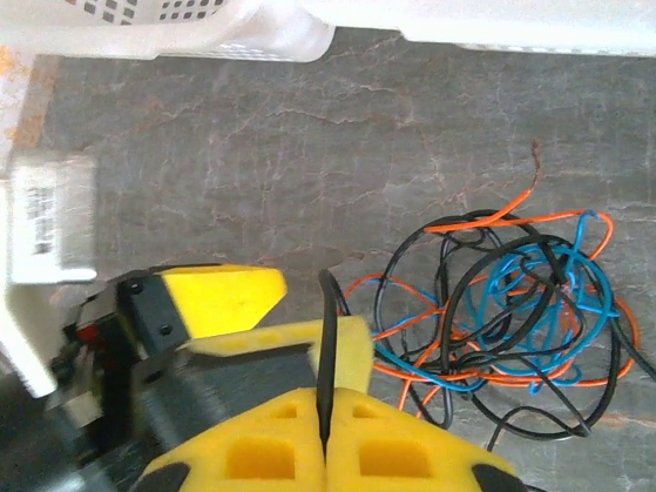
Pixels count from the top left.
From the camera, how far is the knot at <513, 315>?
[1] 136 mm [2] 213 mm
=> [2]
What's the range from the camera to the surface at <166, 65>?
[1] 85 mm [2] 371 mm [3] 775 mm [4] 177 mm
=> [2]
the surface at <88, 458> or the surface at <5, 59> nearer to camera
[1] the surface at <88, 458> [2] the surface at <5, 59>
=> [1]
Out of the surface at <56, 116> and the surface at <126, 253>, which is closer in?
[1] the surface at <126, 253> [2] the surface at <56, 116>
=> [1]
